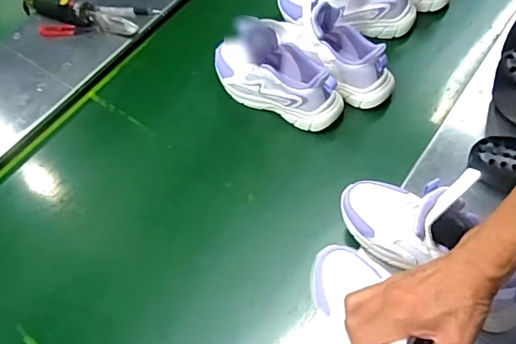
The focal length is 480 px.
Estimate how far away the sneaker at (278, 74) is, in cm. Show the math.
Edges: (222, 40), (334, 121)
Physical span across the view ~ 22.2 cm
Apparent span = sqrt((334 - 222)**2 + (121 - 40)**2) = 138 px
Depth = focal length * physical span / apparent span = 480 * 22.2 / 138 = 77.2 cm
